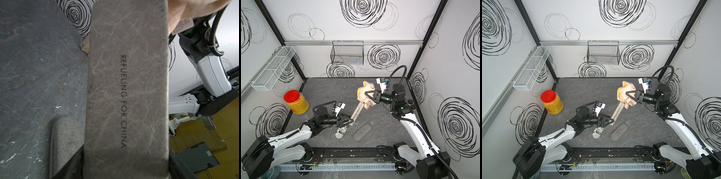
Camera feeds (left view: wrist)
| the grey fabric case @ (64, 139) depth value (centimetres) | 22.6 |
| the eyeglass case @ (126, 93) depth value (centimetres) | 7.5 |
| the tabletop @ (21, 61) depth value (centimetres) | 27.2 |
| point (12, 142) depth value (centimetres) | 19.1 |
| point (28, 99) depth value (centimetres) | 24.3 |
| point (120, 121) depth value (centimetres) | 7.5 |
